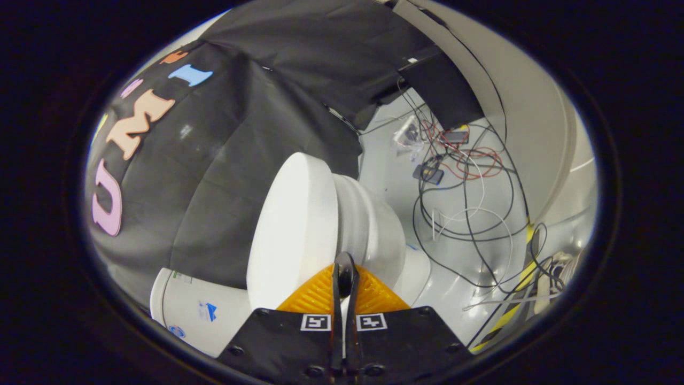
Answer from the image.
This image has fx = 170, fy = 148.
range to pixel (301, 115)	79 centimeters
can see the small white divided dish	no
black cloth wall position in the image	(214, 176)
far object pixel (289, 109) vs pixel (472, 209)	pixel (289, 109)
